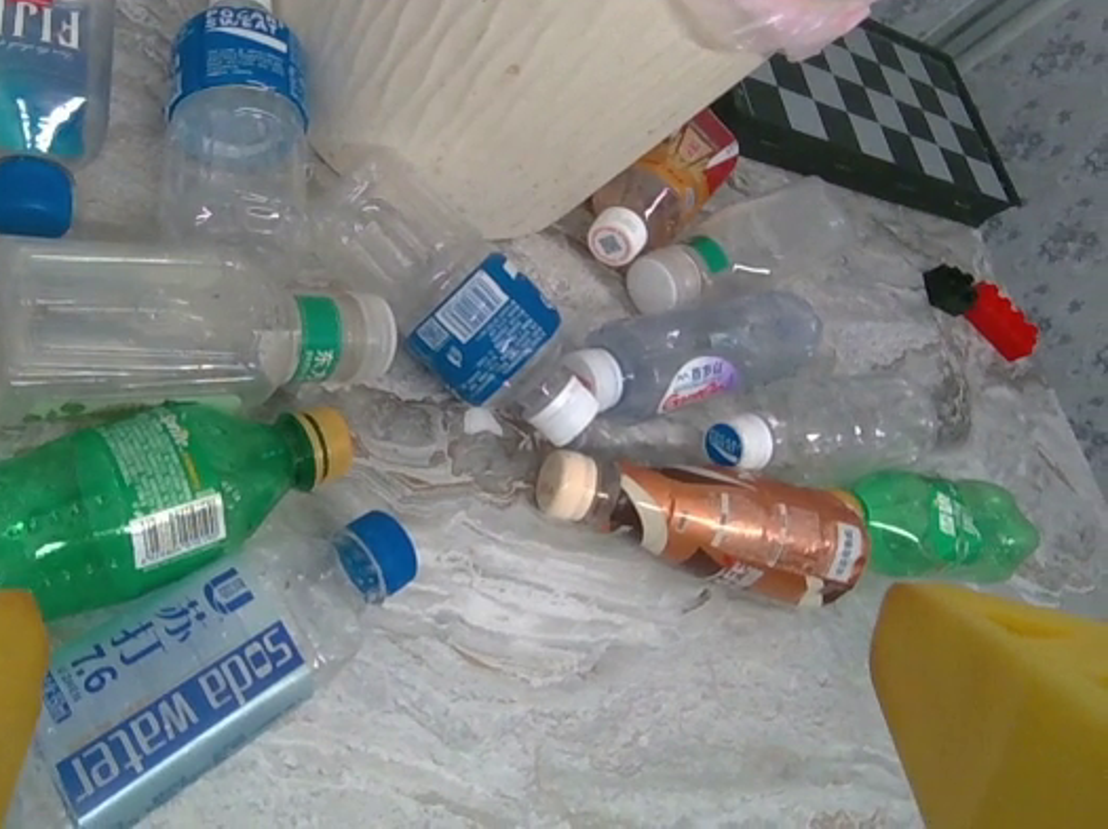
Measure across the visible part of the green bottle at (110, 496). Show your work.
True size: about 5.7 cm
Endpoints: (92, 429), (137, 596)
Size in pixels = sqrt((137 - 92)^2 + (596 - 429)^2) = 173 px
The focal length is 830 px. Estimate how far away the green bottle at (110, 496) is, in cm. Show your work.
Distance = focal length * true size / size in pixels = 830 * 5.7 / 173 = 27.3 cm
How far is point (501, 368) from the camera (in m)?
0.37
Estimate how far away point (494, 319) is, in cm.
36.6
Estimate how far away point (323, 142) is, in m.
0.43
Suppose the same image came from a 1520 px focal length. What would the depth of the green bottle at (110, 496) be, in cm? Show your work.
Distance = focal length * true size / size in pixels = 1520 * 5.7 / 173 = 50.1 cm
